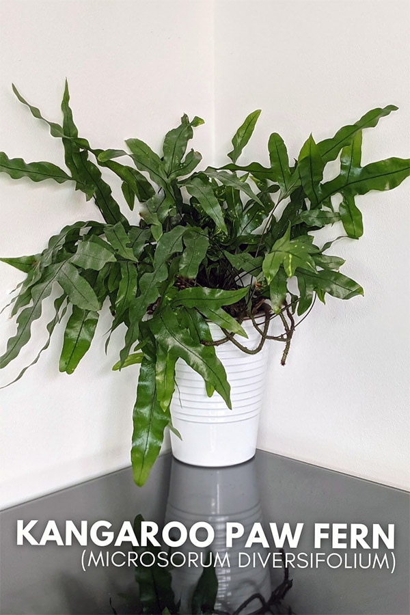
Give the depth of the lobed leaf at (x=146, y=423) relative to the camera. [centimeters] 95.2 centimeters.
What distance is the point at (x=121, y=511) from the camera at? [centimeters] 100.0 centimeters.
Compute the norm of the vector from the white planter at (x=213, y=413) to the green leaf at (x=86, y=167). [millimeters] 313 millimeters.
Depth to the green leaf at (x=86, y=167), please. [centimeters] 101.9 centimeters.
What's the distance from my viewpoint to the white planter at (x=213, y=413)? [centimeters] 107.4 centimeters.
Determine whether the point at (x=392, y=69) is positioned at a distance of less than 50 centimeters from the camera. No.
